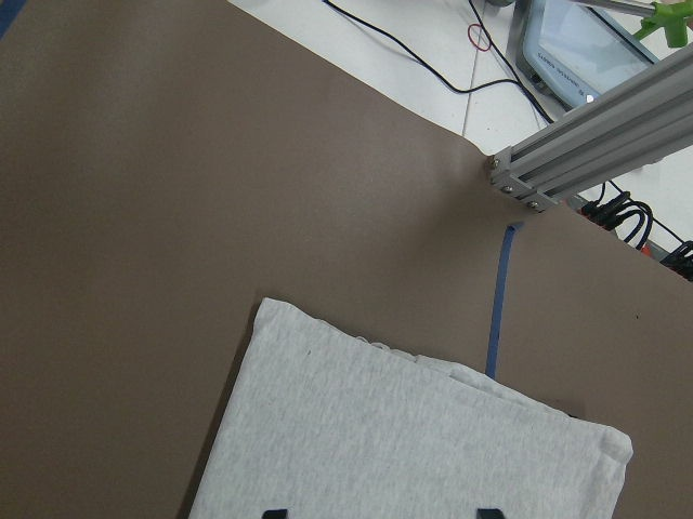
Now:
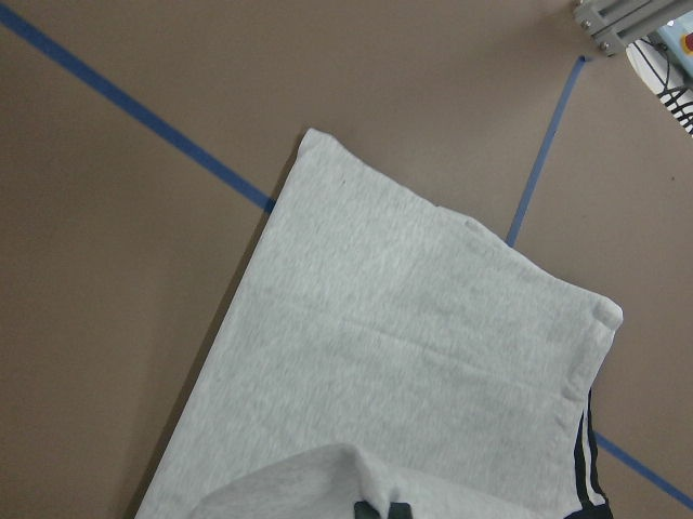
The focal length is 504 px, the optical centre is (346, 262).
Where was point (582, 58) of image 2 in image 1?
[511, 228]
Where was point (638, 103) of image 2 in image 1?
[582, 247]
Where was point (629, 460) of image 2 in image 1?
out of view
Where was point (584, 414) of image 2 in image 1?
out of view
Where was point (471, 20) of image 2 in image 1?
[372, 242]
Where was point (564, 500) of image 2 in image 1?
out of view
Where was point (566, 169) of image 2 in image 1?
[522, 377]
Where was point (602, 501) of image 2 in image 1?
out of view
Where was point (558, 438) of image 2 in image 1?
out of view
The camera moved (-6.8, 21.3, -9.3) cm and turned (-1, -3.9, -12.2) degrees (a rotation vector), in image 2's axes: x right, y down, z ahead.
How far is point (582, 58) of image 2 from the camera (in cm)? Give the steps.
In image 1: (511, 228)
Lens distortion: small
Without the rotation = (511, 228) rotated by (1, 3.9, 12.2) degrees = (554, 259)
Disparity in y = 259 - 58 = 201 px
Pixels from centre = 259 - 262 = -3 px
Depth = (focal length * move down - pixels from centre * move ahead) / disparity = (504 * 21.3 - (-3) * (-9.3)) / 201 = (10735.2 - 27.9) / 201 = 10707.3 / 201 = 53.3 cm
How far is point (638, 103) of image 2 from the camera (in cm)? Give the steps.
In image 1: (582, 247)
Lens distortion: small
Without the rotation = (582, 247) rotated by (1, 3.9, 12.2) degrees = (624, 293)
Disparity in y = 293 - 103 = 190 px
Pixels from centre = 293 - 262 = 31 px
Depth = (focal length * move down - pixels from centre * move ahead) / disparity = (504 * 21.3 - 31 * (-9.3)) / 190 = (10735.2 - (-288.3)) / 190 = 11023.5 / 190 = 58.0 cm
